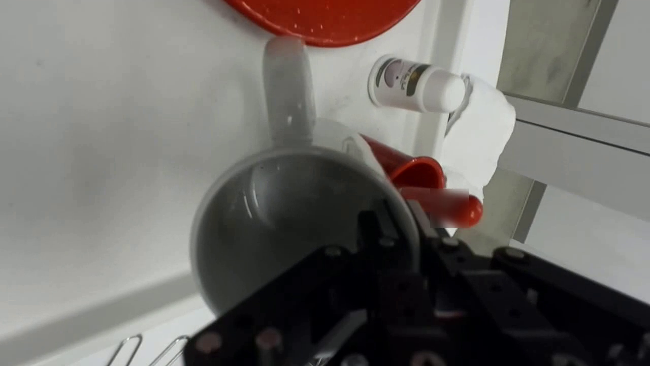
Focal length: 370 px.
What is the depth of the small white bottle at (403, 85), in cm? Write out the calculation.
Actual size ≈ 7.8 cm
Endpoints: (369, 77), (463, 99)
Size in the image = √((463 − 369)² + (99 − 77)²) = 97 px
Depth = focal length × actual size / size in the image = 370 × 7.8 / 97 = 29.8 cm
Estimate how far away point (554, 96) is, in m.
2.84
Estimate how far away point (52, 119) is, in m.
0.19
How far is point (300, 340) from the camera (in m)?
0.10
